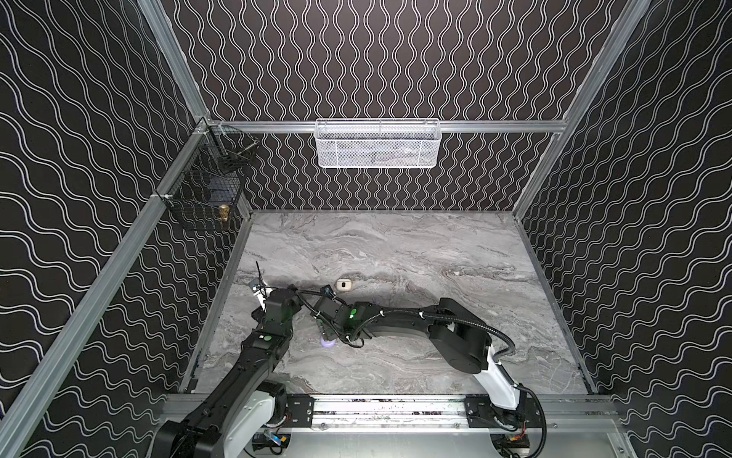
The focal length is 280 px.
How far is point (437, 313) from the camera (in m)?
0.551
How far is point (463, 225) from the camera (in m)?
1.184
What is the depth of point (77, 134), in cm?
52.2
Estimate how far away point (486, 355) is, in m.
0.561
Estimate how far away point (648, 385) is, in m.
0.663
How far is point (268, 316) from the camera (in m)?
0.651
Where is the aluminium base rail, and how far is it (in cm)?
(329, 413), 77.3 cm
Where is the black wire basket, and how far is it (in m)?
(204, 186), 0.952 m
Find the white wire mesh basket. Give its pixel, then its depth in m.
(401, 146), 0.967 m
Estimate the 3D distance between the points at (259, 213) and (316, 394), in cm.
78.9
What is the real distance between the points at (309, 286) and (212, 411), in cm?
56.6
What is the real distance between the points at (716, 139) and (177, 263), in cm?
125.2
